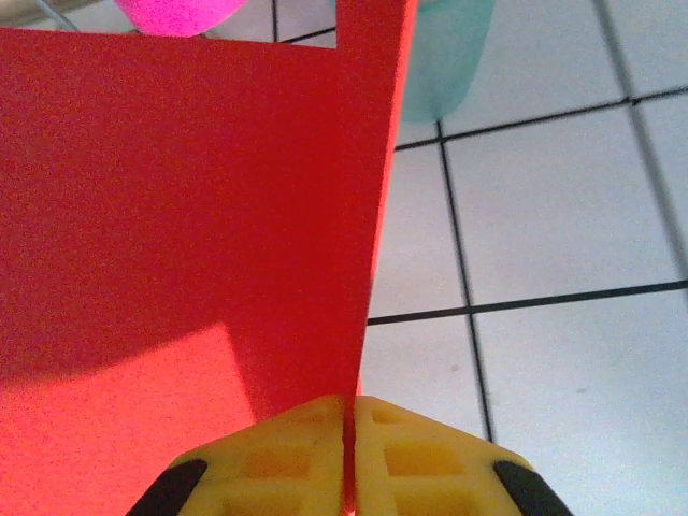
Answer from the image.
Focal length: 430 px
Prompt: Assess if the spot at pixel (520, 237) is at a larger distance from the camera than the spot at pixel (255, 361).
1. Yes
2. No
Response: 1.

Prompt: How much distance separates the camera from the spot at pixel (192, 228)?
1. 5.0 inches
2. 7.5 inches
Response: 1.

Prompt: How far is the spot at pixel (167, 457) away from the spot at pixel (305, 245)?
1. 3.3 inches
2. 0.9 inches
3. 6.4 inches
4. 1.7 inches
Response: 1.

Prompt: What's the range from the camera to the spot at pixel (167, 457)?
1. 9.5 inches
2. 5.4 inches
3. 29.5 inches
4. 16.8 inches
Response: 2.

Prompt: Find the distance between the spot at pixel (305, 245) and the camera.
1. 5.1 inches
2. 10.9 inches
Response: 1.

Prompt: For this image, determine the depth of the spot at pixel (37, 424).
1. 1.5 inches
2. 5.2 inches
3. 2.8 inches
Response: 2.

